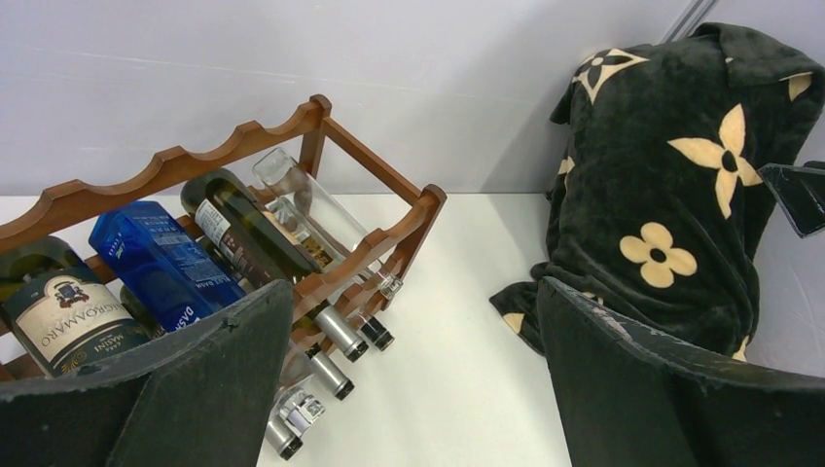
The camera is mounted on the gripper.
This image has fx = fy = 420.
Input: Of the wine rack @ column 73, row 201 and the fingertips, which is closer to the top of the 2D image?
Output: The wine rack @ column 73, row 201 is closer to the top edge than the fingertips.
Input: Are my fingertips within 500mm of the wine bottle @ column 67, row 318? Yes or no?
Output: Yes.
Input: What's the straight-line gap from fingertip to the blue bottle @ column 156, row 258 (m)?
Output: Distance is 0.361m.
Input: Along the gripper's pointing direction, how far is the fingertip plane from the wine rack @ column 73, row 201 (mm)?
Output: Approximately 166mm.
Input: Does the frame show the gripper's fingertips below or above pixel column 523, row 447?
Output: In the frame, the gripper's fingertips are above pixel column 523, row 447.
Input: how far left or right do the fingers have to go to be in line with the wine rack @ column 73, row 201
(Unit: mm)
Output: Approximately 290mm left.
